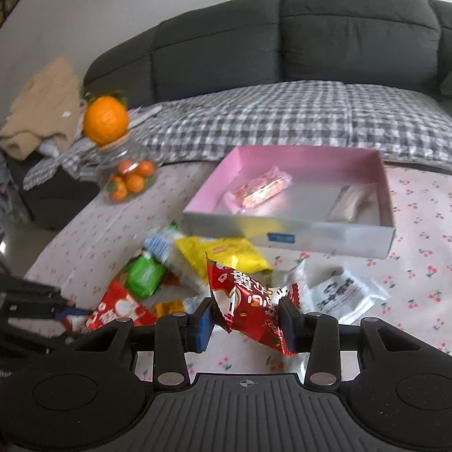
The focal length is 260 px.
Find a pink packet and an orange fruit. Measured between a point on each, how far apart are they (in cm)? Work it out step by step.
Pink packet: at (271, 182), depth ≈ 36.6 cm
Orange fruit: at (105, 118), depth ≈ 38.8 cm
Offset in the image plane ≈ 32.9 cm
Depth offset = 38.8 - 36.6 = 2.2 cm
Distance = sqrt(offset in the image plane^2 + depth offset^2) = sqrt(32.9^2 + 2.2^2) = 33.0 cm
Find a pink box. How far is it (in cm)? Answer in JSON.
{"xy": [290, 220], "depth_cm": 27.2}
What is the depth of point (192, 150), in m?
0.502
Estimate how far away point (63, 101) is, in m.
0.821
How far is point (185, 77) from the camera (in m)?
0.889
